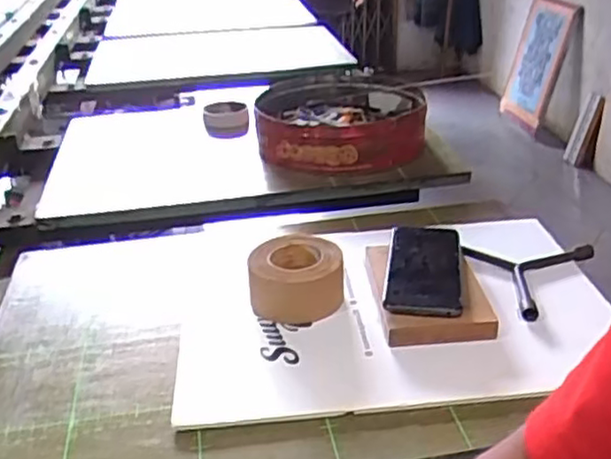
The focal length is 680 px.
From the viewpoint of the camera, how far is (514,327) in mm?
634

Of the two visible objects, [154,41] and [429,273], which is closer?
[429,273]

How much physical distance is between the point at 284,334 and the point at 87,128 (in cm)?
79.0

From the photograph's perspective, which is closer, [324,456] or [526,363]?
[324,456]

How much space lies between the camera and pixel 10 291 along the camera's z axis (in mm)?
744

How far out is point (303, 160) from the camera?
37.27 inches

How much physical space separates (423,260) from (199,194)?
0.92 m

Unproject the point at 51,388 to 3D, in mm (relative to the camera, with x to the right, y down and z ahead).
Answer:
(-219, 137, 596)

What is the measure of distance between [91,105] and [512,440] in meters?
1.34

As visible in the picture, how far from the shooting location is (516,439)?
35.5cm

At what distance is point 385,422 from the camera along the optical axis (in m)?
0.54

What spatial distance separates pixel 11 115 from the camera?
3.850ft

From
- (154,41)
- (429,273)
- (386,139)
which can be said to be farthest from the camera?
(154,41)

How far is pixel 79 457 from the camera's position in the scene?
53.1cm

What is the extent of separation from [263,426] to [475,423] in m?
0.17

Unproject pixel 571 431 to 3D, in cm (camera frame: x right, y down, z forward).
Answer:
(12.5, 9.5, 31.8)

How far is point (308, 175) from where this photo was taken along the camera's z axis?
94.7cm

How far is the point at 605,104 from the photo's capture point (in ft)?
8.80

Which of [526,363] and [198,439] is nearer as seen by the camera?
[198,439]

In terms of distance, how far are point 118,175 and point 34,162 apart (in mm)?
253

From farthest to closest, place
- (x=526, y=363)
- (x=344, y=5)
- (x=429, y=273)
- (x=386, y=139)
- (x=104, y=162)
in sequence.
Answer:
(x=344, y=5) > (x=104, y=162) > (x=386, y=139) > (x=429, y=273) > (x=526, y=363)

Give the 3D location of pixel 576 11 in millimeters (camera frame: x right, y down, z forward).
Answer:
(1062, -851, 2648)

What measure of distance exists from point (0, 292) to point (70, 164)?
65.7 centimetres
